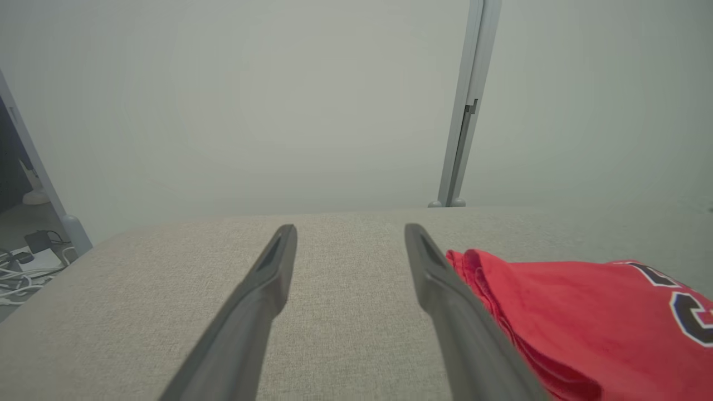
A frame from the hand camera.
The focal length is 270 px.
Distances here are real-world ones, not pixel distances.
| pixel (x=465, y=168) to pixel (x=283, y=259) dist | 72.9cm |
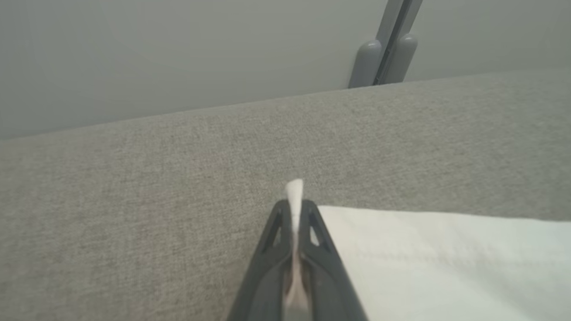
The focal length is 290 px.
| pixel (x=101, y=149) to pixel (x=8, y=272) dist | 5.6cm |
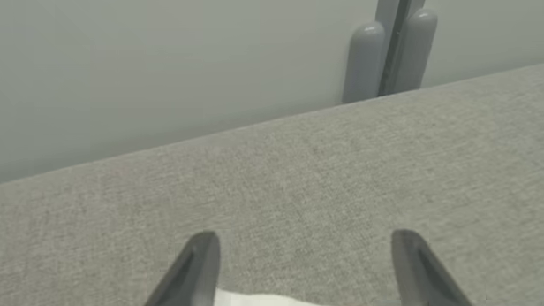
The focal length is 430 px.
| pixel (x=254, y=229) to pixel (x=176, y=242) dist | 2.4cm |
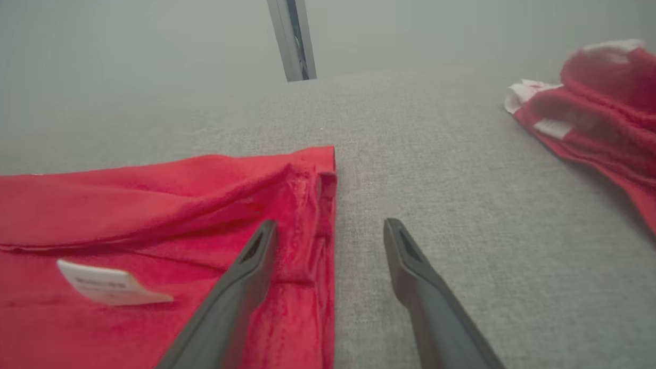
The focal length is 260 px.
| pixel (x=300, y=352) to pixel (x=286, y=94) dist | 23.9cm |
